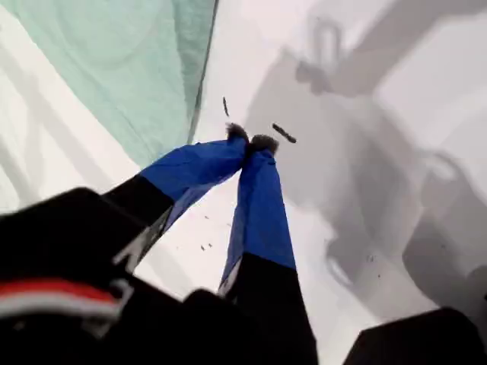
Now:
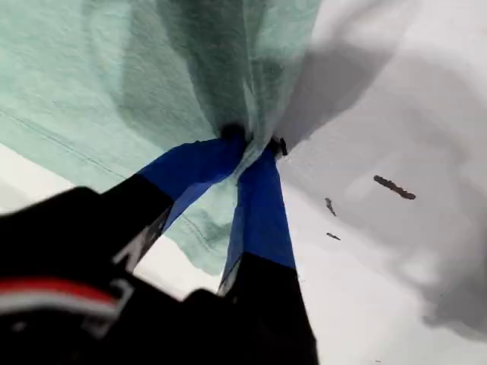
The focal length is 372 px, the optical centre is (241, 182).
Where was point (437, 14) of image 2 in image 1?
out of view
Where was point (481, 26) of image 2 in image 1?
out of view
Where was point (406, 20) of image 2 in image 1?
out of view
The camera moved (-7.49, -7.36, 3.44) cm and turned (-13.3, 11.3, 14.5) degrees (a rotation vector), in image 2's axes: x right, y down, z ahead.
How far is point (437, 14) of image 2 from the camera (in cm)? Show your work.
In image 1: out of view, so can't triangulate
Depth ≈ 9.6 cm
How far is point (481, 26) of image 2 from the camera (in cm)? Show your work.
In image 1: out of view, so can't triangulate
Depth ≈ 9.4 cm
